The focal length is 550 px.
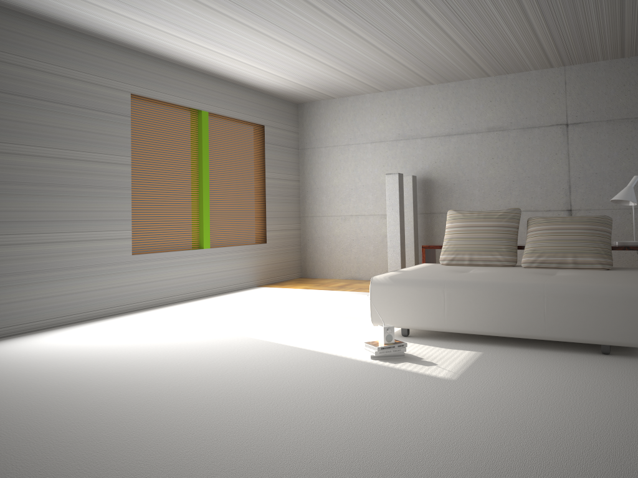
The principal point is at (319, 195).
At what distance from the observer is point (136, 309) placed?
6.52 meters

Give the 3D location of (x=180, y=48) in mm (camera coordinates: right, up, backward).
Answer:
(-1672, 1773, -6674)

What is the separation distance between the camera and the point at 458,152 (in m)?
8.56

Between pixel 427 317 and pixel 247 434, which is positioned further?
pixel 427 317

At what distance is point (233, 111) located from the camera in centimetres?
833

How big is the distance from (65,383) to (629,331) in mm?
3888

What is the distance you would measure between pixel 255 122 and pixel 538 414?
672 centimetres

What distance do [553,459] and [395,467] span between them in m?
0.68

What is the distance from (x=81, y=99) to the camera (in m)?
5.98

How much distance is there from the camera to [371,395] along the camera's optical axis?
3.24 meters

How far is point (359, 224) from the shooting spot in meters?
9.34

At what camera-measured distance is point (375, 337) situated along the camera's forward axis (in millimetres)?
4801

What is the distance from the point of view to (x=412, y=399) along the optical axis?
3161mm

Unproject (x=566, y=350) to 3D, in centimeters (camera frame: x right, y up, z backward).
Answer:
(188, -119, -420)

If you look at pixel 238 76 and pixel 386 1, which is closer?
pixel 386 1

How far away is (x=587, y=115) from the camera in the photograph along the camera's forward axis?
7.69 m

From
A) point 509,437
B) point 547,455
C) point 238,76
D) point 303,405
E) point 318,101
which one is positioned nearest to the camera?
point 547,455

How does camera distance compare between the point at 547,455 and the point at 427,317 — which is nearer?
the point at 547,455

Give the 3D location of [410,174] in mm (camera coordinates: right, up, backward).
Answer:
(1479, 331, -8927)

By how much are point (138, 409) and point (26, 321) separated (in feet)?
9.47

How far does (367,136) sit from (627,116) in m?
3.83

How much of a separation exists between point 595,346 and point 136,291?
4.88 m

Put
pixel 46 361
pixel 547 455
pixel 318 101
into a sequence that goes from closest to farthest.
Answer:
1. pixel 547 455
2. pixel 46 361
3. pixel 318 101
